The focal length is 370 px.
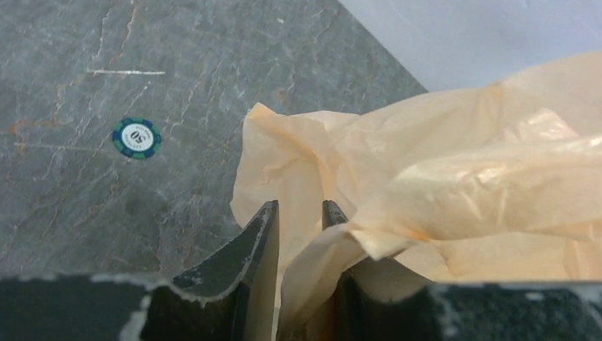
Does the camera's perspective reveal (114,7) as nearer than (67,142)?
No

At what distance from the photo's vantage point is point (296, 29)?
0.512 meters

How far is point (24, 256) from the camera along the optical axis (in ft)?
0.840

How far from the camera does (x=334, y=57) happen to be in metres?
0.537

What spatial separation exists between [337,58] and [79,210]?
38.9 centimetres

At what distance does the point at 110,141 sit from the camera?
317 millimetres

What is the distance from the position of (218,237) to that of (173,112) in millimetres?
128

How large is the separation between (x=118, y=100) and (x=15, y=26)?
0.322 ft

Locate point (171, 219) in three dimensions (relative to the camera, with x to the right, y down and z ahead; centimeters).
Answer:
(-11.1, 4.2, 32.1)

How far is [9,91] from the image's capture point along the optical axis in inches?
11.34

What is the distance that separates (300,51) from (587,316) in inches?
19.63

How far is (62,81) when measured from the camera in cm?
31.3

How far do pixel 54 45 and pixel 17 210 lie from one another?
0.149 metres

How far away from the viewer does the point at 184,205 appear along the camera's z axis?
1.087ft

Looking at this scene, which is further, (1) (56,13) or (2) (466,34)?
(2) (466,34)

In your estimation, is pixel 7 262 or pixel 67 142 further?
pixel 67 142

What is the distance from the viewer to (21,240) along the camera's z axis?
25.8cm

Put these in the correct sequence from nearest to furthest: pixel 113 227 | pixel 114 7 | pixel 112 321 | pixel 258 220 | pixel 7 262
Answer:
pixel 112 321
pixel 258 220
pixel 7 262
pixel 113 227
pixel 114 7

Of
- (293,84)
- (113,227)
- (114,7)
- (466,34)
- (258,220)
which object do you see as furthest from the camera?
(466,34)

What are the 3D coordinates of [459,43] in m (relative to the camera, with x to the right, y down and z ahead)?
(0.265, -0.213, 0.614)

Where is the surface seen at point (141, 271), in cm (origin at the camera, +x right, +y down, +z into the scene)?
(-12.5, 7.9, 29.3)

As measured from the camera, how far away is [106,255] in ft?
0.929

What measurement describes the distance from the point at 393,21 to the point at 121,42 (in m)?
0.445
